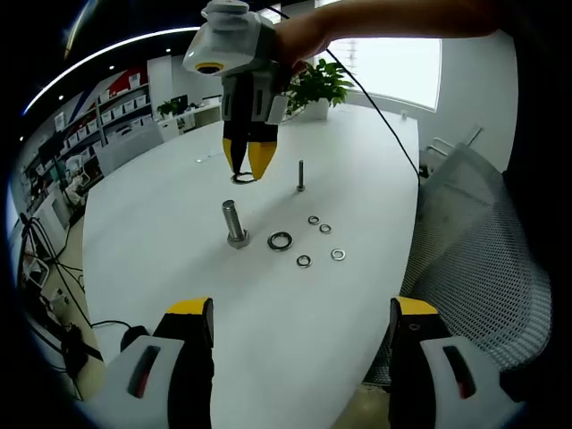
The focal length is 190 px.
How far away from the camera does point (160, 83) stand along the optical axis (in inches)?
100.91

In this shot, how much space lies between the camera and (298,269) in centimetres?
23.3

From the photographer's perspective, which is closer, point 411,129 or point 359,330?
point 359,330

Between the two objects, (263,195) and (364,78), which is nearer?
(263,195)

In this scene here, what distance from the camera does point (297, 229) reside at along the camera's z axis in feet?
0.95

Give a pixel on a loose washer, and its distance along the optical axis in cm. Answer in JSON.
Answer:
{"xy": [279, 240], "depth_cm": 27.1}

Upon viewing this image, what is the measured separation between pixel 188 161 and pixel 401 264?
64.1cm

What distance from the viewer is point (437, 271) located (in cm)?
19.3

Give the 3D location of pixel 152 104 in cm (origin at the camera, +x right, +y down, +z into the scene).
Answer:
(-316.1, -251.8, 266.4)

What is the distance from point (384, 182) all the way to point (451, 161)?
179 mm

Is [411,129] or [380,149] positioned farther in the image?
[411,129]

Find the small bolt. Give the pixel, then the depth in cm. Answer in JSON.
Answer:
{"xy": [299, 175], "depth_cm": 35.7}

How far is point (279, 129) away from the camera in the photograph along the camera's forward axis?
2.555 feet

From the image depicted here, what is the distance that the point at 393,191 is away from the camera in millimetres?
378

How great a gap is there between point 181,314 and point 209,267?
169 mm

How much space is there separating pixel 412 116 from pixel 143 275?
9.362 ft

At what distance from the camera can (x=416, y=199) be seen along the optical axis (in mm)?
357

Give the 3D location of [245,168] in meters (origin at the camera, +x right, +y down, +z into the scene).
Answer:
(-0.129, -0.127, 0.455)

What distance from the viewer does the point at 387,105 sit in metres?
2.02
